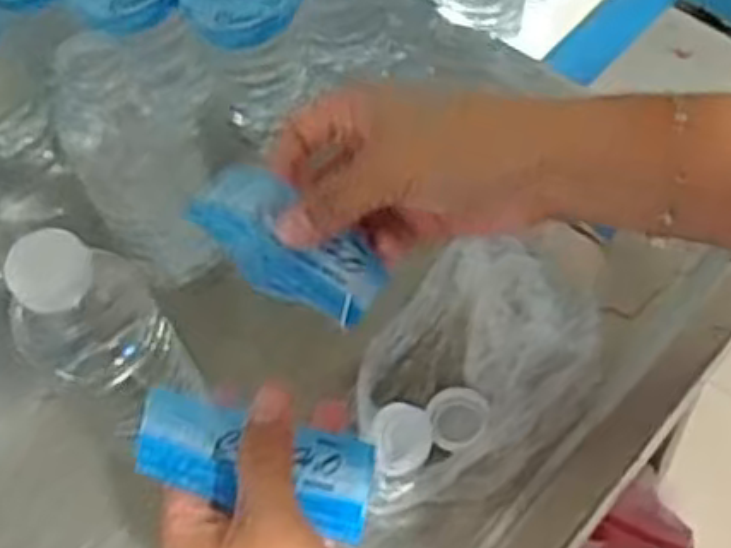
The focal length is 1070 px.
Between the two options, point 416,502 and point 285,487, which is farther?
point 416,502

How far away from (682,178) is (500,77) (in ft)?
0.832

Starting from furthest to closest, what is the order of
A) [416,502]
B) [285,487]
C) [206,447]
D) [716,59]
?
[716,59], [416,502], [206,447], [285,487]

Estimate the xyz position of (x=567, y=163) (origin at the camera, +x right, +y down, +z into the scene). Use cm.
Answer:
(7.8, -4.3, 41.1)

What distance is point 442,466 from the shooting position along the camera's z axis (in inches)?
20.36

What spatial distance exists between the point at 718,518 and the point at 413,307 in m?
1.003

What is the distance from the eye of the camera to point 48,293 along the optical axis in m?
0.413

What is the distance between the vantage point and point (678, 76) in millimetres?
1739

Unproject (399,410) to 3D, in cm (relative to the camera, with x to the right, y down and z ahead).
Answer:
(1.7, 6.6, 52.3)

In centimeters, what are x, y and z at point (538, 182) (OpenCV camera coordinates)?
(6.7, -3.6, 41.6)

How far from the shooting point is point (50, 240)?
41.6 cm

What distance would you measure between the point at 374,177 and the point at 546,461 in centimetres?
19.0

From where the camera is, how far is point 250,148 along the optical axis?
2.080 feet

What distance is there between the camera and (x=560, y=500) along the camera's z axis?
52.3 centimetres

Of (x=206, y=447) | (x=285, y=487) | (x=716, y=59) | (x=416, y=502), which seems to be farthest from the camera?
(x=716, y=59)

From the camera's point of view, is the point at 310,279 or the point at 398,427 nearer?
the point at 310,279

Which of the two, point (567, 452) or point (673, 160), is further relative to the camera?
point (567, 452)

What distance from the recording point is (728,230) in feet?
1.374

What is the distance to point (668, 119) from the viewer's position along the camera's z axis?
15.88 inches

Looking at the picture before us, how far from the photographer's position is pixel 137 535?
53.4 cm

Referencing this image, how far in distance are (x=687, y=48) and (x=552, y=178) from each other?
1.438 meters

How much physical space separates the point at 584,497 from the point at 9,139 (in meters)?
0.390

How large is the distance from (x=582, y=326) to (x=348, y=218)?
16.9 cm
